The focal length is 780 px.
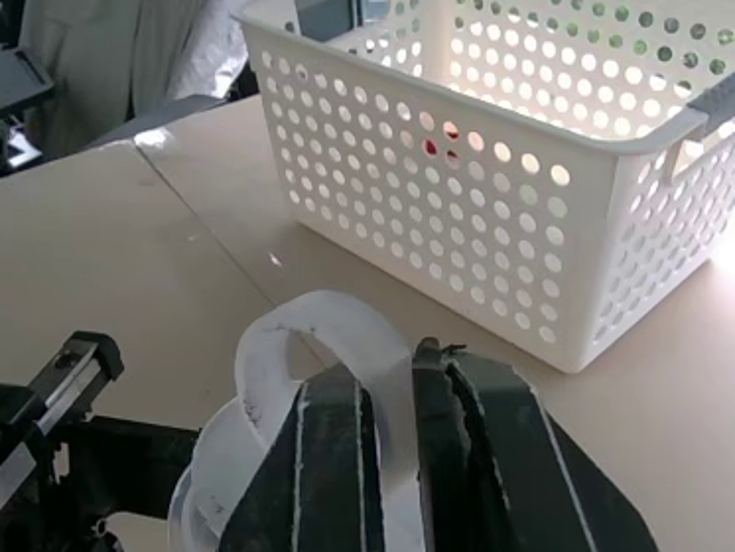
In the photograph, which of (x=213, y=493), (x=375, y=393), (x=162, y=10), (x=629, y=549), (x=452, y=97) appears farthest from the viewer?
(x=162, y=10)

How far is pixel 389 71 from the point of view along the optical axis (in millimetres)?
370

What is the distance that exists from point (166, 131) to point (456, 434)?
1.951ft

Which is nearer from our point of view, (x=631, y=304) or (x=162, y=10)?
(x=631, y=304)

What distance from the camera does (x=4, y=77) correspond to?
1.09 metres

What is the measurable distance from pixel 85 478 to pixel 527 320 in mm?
262

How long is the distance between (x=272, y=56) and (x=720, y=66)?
0.762 feet

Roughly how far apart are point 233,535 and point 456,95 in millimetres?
302

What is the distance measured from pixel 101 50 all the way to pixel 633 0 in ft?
3.07

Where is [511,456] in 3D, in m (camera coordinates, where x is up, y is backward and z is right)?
(-0.016, -0.070, 0.013)

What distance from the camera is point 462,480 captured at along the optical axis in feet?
0.24

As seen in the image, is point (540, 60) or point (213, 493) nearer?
point (213, 493)

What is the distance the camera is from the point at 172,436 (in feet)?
0.54

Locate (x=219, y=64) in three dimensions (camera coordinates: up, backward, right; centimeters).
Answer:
(29.3, -109.5, -20.7)

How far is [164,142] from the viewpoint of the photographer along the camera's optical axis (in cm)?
61.5

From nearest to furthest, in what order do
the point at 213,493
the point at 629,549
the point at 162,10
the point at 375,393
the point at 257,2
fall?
the point at 629,549 → the point at 375,393 → the point at 213,493 → the point at 257,2 → the point at 162,10

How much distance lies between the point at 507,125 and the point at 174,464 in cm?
22.3

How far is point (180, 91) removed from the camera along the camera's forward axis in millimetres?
1081

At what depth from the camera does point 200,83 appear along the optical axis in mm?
1081

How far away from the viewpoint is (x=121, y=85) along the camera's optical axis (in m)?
1.17

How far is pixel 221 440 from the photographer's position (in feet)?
0.39

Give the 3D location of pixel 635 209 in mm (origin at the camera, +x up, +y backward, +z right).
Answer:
(26, -320, 106)

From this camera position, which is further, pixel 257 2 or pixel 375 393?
pixel 257 2
